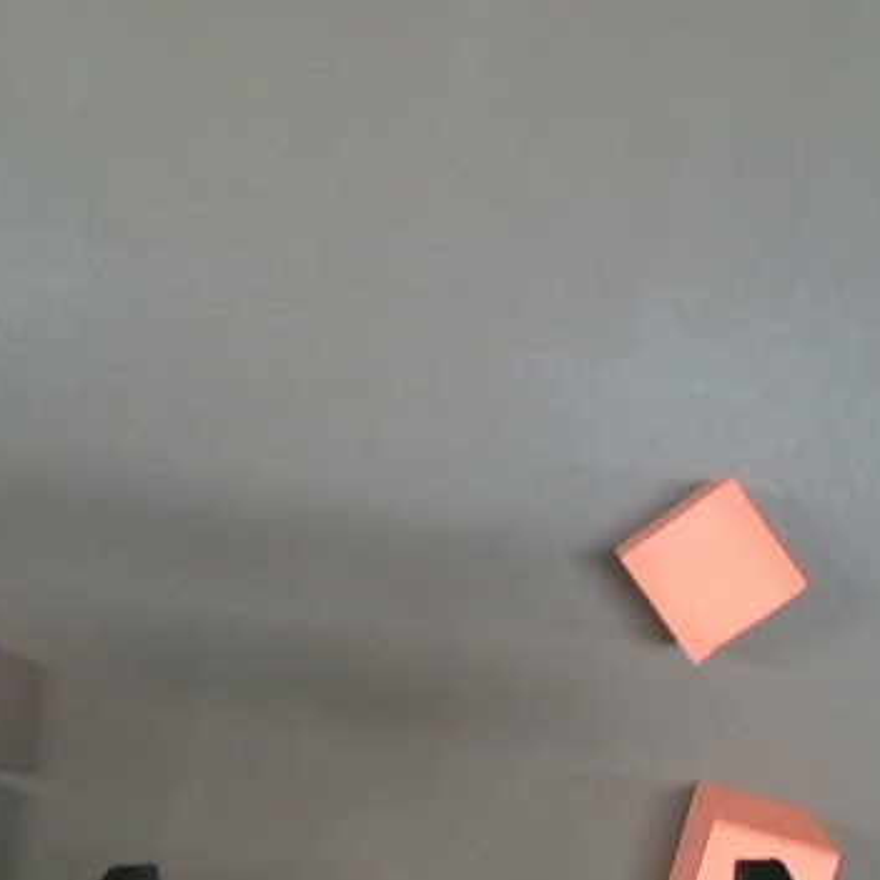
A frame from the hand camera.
Q1. how wide would u say the orange cube seen at [705, 562] is
A1. about 62 millimeters

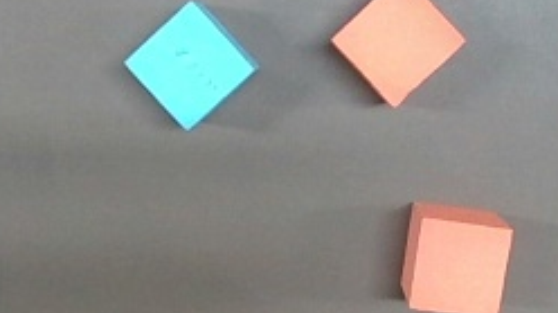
Q2. how wide would u say the light blue block seen at [192, 61] is
A2. about 60 millimeters

